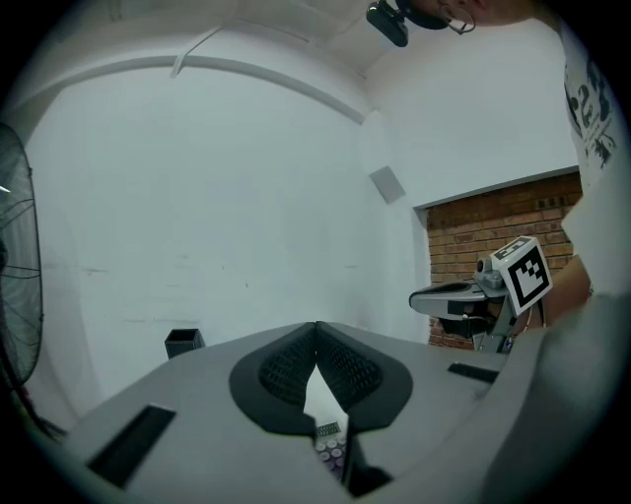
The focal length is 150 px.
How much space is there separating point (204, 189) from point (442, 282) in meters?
1.41

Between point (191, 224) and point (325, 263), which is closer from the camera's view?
point (191, 224)

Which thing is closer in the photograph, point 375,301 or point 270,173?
point 270,173

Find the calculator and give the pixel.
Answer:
(332, 451)

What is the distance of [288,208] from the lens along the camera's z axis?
606 mm

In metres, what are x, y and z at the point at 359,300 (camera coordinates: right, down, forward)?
(0.239, 0.274, 0.775)

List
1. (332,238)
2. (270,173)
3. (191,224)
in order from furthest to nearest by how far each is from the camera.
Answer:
(332,238) > (270,173) > (191,224)

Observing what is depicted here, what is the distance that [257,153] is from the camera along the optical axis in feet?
1.80

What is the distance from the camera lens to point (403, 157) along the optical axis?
909 mm

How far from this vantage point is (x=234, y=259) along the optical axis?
48.5 centimetres

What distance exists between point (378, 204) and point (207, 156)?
0.98 metres

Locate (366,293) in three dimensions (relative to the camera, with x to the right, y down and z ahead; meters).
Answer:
(0.288, 0.245, 0.806)

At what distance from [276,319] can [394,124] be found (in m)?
1.60

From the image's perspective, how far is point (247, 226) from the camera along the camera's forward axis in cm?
51.7

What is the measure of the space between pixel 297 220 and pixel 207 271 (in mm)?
397

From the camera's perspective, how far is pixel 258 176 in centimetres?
54.8

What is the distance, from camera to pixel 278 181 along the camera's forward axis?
59.2cm

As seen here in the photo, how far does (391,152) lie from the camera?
0.87m
